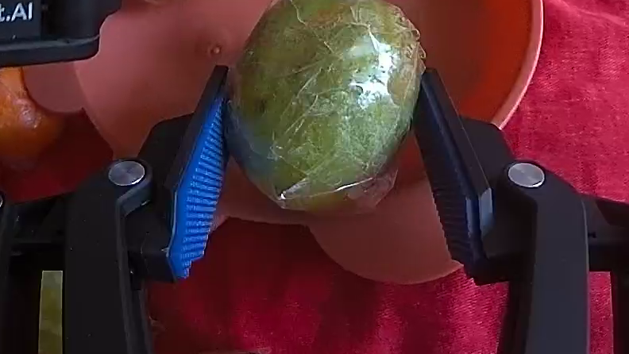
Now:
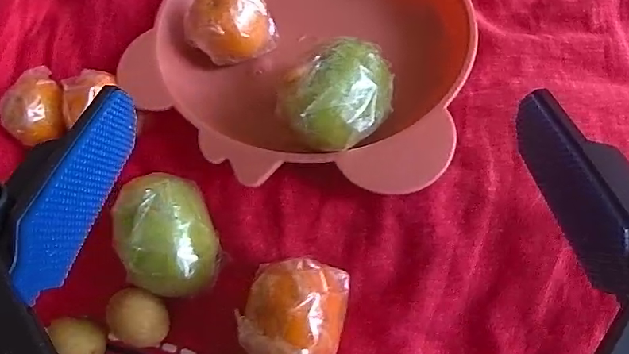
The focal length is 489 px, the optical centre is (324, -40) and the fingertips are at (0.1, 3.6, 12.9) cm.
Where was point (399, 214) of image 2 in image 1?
[404, 306]
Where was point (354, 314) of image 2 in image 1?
out of view
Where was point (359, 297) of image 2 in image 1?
out of view
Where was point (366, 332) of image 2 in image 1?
out of view
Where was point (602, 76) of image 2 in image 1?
out of view
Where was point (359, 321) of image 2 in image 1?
out of view
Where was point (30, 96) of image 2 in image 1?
out of view
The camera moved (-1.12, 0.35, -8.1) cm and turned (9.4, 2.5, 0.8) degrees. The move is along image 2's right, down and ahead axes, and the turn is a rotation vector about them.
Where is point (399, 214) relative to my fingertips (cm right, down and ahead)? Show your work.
In image 1: (404, 306)
Lens distortion: too large to triangulate
Depth by eye ≈ 16.3 cm
Right of the camera ≈ 2.8 cm
Down from the camera ≈ 9.5 cm
From the fingertips = (right, down, depth) - fingertips = (2.8, 9.5, 16.3) - (0.1, 3.6, 12.9) = (2.7, 5.9, 3.4) cm
Between the fingers? no
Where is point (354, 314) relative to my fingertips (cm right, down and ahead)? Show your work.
In image 1: out of view, so can't triangulate
Depth by eye ≈ 14.2 cm
Right of the camera ≈ 1.1 cm
Down from the camera ≈ 12.8 cm
From the fingertips = (right, down, depth) - fingertips = (1.1, 12.8, 14.2) - (0.1, 3.6, 12.9) = (1.0, 9.2, 1.3) cm
Between the fingers? no
